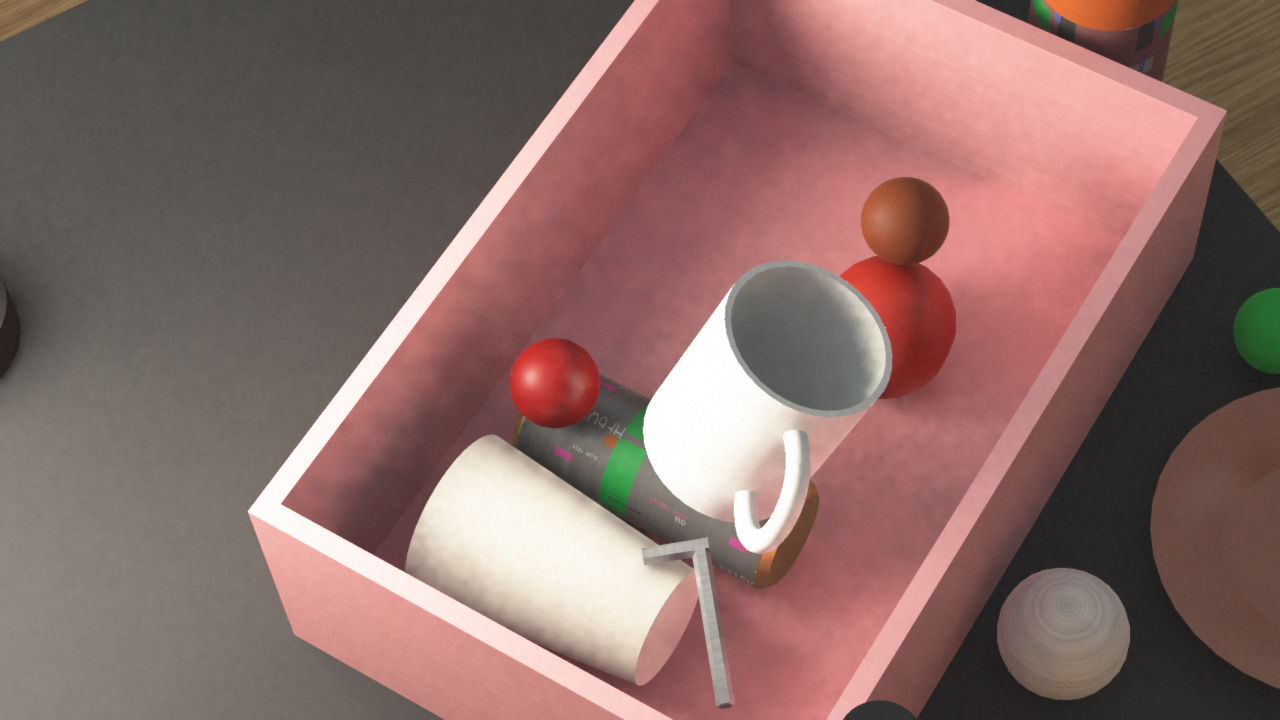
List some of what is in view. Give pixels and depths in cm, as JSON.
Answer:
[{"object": "ball", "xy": [1063, 633], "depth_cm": 114.0}]

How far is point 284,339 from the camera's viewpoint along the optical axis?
1.298 metres

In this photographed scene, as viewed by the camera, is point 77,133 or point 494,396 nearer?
point 494,396

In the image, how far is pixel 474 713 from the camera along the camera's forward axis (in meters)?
1.161

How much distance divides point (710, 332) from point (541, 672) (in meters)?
0.156

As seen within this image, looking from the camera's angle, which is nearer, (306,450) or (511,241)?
(306,450)

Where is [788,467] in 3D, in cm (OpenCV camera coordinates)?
(6.0, 4.3, 108.9)

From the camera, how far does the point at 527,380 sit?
1174mm

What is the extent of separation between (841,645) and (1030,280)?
0.212 meters

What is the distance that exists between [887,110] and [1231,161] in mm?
793

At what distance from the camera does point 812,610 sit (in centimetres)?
120.8

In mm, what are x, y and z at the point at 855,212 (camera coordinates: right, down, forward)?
(105, -72, 1315)

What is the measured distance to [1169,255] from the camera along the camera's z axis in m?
1.229

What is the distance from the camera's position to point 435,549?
1.160m

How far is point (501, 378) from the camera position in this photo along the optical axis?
4.189 ft

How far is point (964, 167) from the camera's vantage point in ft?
4.344

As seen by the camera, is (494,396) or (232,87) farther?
(232,87)

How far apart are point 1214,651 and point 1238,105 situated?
0.975 metres
